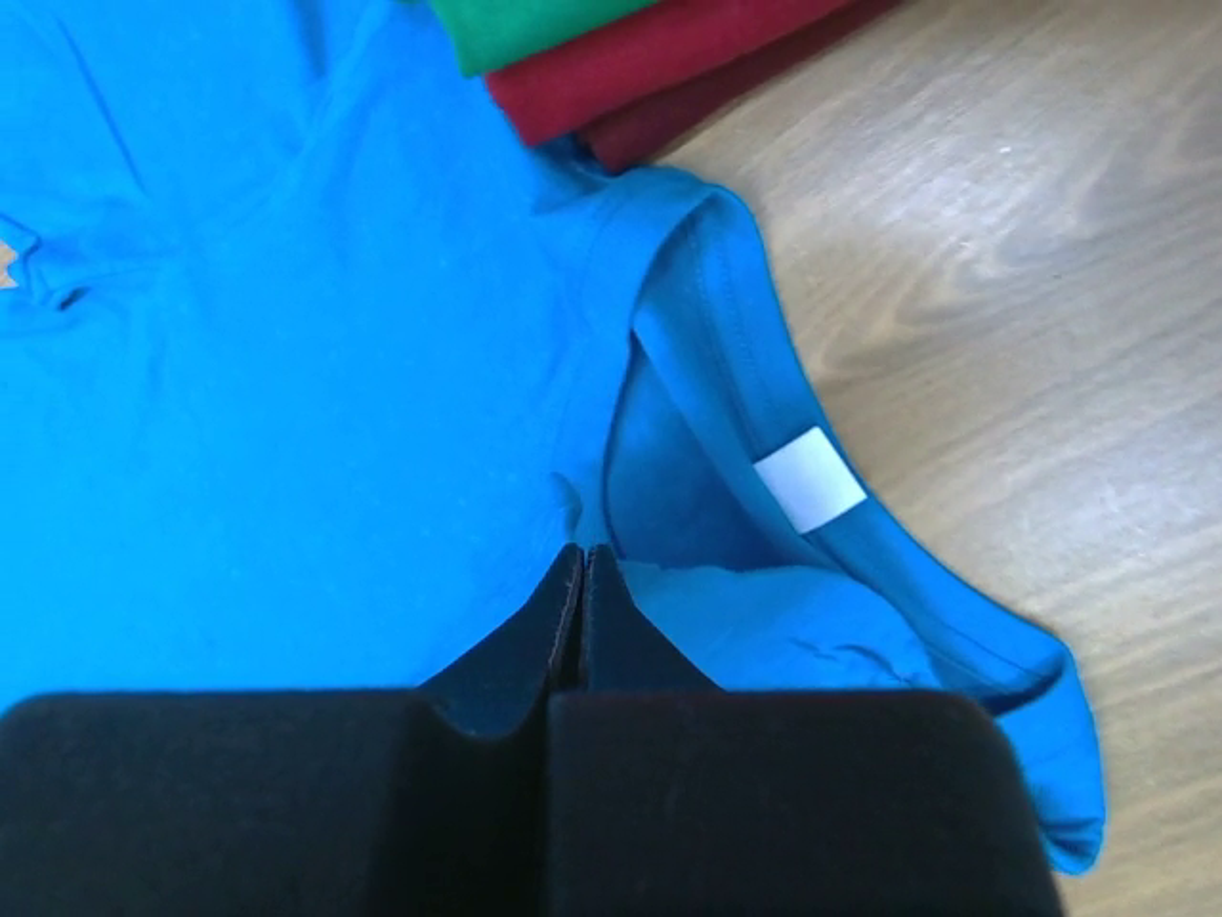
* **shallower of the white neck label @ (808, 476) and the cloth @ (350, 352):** The white neck label
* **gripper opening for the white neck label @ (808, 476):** 0.021 metres
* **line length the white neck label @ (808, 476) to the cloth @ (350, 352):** 0.164 metres
